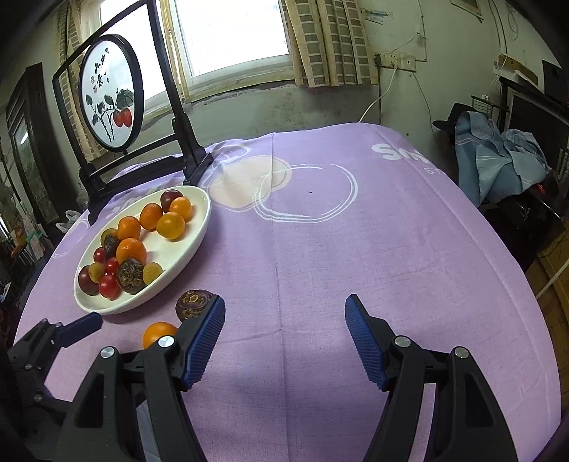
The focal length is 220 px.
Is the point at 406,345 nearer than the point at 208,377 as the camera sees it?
Yes

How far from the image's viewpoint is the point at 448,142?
0.858 meters

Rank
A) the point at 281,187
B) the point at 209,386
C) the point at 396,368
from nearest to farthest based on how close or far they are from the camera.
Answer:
1. the point at 396,368
2. the point at 209,386
3. the point at 281,187

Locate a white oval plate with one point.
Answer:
(199, 227)

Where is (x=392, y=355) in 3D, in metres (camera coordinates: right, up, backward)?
(0.041, -0.044, -0.070)

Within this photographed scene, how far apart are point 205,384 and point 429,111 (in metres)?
1.313

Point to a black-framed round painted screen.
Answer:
(110, 96)

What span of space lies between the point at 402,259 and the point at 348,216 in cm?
8.3

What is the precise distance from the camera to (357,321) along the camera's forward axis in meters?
0.100

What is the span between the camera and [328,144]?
1.310ft

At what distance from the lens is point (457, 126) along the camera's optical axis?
594 millimetres

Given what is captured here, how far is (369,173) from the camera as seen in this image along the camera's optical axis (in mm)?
304

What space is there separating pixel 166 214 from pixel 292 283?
19.4cm

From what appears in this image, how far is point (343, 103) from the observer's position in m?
0.846

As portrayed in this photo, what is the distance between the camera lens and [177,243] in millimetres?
271

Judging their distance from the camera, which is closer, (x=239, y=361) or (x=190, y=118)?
(x=239, y=361)

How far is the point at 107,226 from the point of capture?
309 mm

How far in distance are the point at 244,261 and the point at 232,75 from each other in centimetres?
98.6

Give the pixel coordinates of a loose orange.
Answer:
[158, 333]

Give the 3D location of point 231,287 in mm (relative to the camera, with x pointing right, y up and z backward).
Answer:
(-54, -45, -213)
